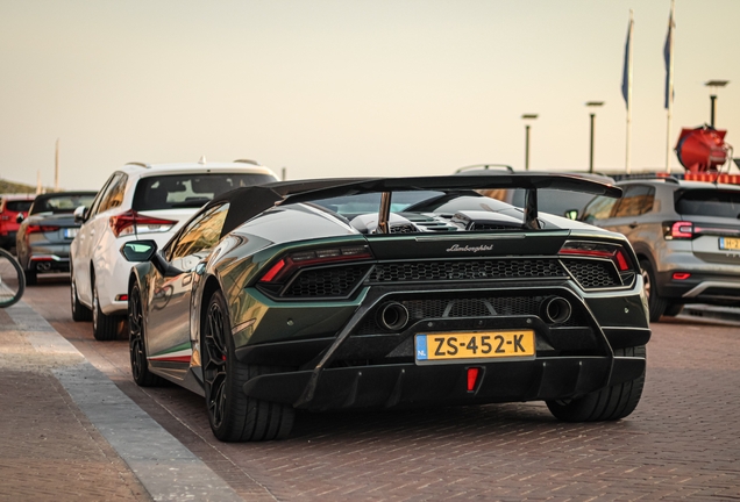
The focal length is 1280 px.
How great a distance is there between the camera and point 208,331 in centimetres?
668

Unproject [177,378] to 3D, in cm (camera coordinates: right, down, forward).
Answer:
(-114, 75, 756)

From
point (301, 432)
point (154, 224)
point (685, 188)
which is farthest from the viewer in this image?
point (685, 188)

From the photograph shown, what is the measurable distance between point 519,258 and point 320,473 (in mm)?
1418

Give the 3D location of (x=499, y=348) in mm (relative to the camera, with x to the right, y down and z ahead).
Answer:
(618, 463, 6090)

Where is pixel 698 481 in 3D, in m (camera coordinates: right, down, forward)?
(1.39, 0.98, 5.42)

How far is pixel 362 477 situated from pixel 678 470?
1.41m

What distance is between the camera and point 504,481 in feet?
17.8

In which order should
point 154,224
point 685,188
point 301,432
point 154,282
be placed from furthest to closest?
point 685,188
point 154,224
point 154,282
point 301,432

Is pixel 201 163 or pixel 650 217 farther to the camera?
pixel 650 217

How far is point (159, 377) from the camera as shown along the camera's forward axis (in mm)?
8609

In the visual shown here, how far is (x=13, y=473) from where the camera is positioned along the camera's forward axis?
18.3 ft

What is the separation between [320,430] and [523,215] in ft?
5.18

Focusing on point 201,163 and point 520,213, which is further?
point 201,163

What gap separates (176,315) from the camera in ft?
24.8

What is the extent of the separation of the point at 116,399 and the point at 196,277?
1300 millimetres

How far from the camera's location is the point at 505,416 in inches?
286

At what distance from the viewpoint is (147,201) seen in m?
12.1

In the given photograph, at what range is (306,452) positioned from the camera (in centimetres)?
616

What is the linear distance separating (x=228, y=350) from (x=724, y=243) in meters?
9.67

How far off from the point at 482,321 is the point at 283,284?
955mm

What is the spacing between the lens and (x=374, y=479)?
5496 millimetres

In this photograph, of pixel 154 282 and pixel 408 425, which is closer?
pixel 408 425
